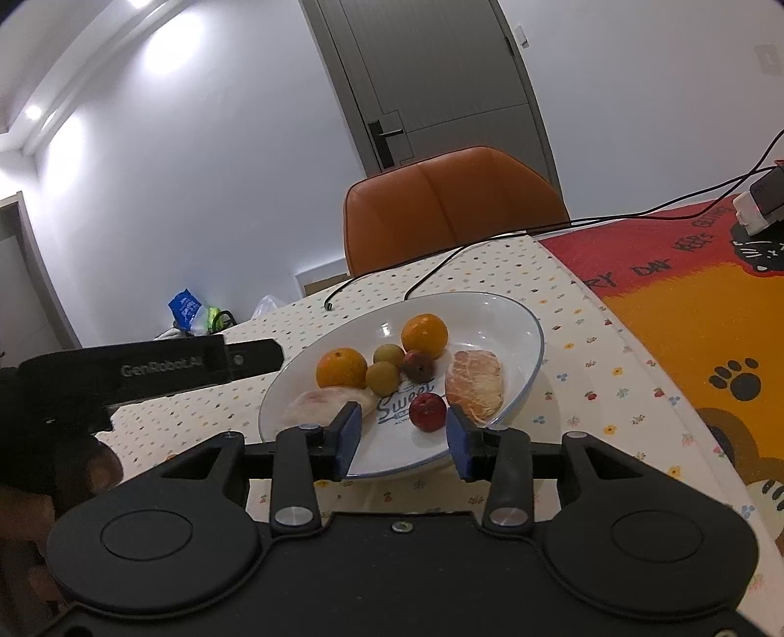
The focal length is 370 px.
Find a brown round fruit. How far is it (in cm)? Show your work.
Location: (382, 377)
Opposite edges: (382, 361), (382, 397)
Apparent span = 397 − 361 = 36 px
Physical span ≈ 2.7 cm
Depth = focal length × physical span / apparent span = 370 × 2.7 / 36 = 27.8 cm
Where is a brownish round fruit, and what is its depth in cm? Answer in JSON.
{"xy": [390, 352], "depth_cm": 28.3}
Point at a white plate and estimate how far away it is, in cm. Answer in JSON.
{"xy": [496, 324], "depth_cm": 27.1}
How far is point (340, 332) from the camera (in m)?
0.329
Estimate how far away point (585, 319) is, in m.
0.270
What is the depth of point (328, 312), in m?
0.503
